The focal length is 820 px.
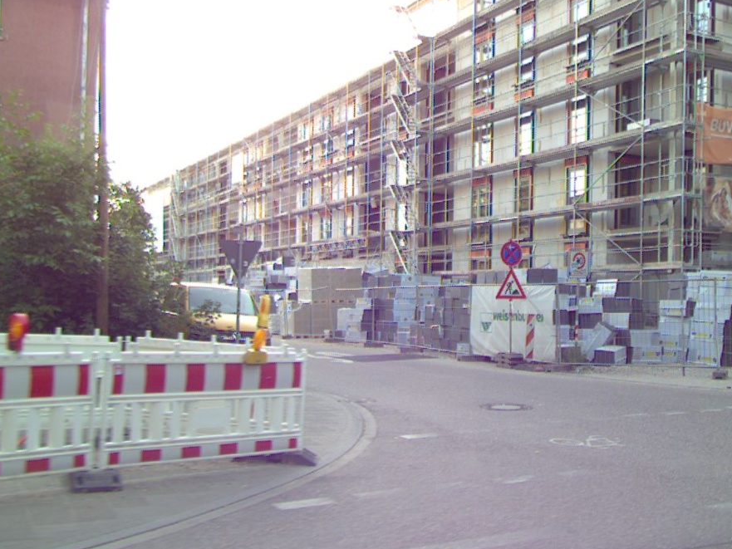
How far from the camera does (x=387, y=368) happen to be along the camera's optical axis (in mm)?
17835

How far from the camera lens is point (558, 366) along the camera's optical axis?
18.0 metres

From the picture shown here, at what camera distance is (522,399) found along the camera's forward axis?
41.7ft

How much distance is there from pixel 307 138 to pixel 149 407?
4386 centimetres

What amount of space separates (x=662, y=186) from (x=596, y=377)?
1031 centimetres

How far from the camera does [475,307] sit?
844 inches

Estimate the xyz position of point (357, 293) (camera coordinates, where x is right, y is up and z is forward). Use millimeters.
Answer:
(-300, -714, 31071)

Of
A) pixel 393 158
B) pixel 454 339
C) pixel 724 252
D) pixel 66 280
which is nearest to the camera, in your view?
pixel 66 280

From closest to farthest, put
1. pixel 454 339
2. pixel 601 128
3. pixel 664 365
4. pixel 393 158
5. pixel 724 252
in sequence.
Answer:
pixel 664 365 < pixel 454 339 < pixel 724 252 < pixel 601 128 < pixel 393 158

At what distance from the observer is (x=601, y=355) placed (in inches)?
774

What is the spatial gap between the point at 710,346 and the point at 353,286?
66.4ft

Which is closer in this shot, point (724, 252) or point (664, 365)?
point (664, 365)

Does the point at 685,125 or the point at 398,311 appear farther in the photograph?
the point at 398,311

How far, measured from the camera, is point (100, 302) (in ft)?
50.2

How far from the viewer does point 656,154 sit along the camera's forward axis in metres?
28.3

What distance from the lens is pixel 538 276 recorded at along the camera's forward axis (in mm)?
23208

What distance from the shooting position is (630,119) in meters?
25.7

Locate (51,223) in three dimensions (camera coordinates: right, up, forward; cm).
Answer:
(-574, 89, 1493)

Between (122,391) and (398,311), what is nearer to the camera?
(122,391)

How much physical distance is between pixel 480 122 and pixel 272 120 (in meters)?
23.7

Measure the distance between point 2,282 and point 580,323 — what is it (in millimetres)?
14122

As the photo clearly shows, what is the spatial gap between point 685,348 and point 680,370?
487 centimetres

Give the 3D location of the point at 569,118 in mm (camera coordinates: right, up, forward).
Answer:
(6831, 5024, 27527)
